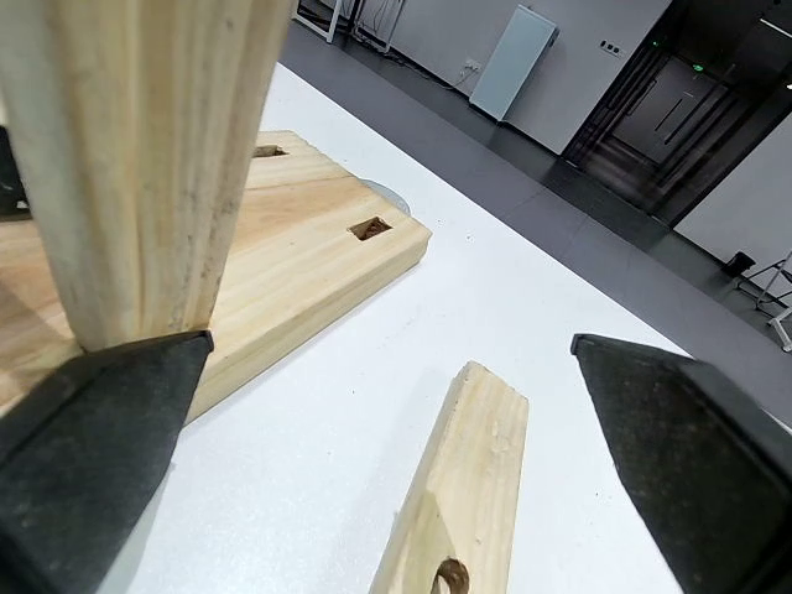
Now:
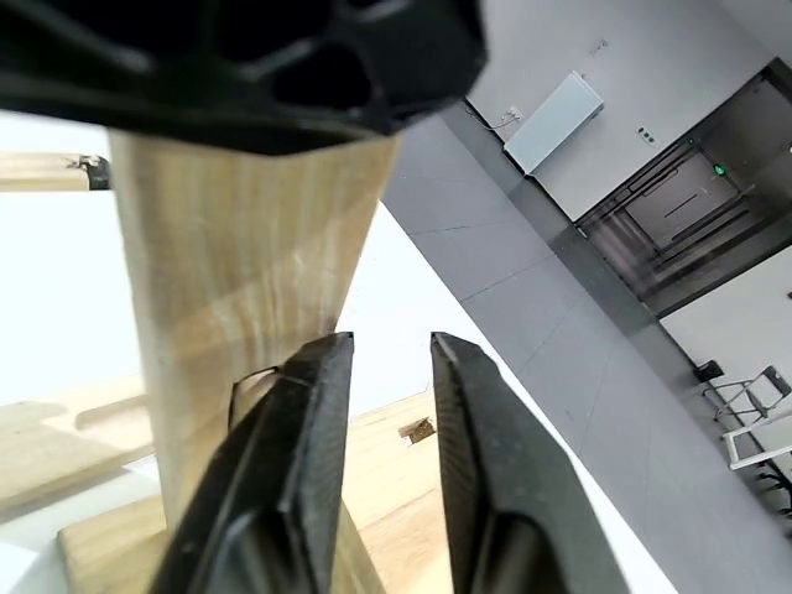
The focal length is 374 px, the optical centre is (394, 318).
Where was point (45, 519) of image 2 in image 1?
out of view
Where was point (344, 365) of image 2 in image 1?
on the gripper
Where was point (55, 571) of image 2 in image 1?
out of view
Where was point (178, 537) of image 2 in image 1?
on the gripper
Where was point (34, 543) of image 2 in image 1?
out of view
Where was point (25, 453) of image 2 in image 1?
out of view
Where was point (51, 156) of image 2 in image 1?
out of view
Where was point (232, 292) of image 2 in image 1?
moved
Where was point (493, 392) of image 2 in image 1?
on the gripper
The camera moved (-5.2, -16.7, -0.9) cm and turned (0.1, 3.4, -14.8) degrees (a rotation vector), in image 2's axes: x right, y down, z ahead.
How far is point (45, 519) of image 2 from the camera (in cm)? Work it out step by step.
In image 1: out of view, so can't triangulate
Depth by eye: about 13.1 cm
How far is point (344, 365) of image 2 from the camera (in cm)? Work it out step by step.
In image 1: it moves with the camera, so can't triangulate
Depth by eye: about 9.1 cm
